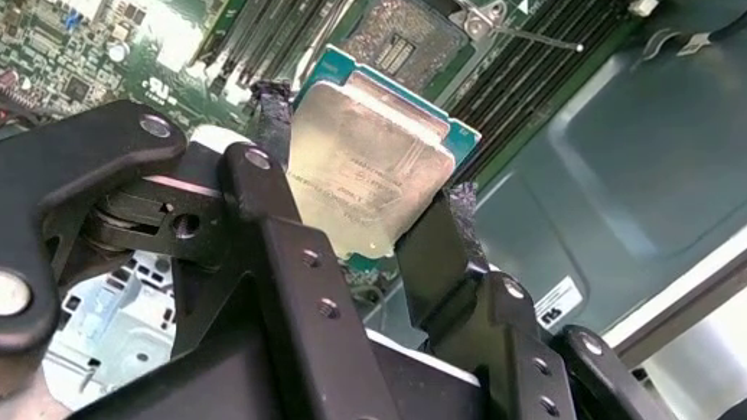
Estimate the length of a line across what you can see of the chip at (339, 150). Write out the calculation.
Actual size: about 4.2 cm
Edges: (290, 120), (427, 205)
Size in pixels = sqrt((427 - 290)^2 + (205 - 120)^2) = 161 px
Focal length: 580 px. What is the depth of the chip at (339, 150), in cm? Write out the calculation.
Distance from the camera = focal length * actual size / size in pixels = 580 * 4.2 / 161 = 15.1 cm
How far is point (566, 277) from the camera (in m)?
0.24
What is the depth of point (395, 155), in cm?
14.2
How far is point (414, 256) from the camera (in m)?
0.15
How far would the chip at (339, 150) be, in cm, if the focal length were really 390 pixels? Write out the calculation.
Distance from the camera = focal length * actual size / size in pixels = 390 * 4.2 / 161 = 10.2 cm
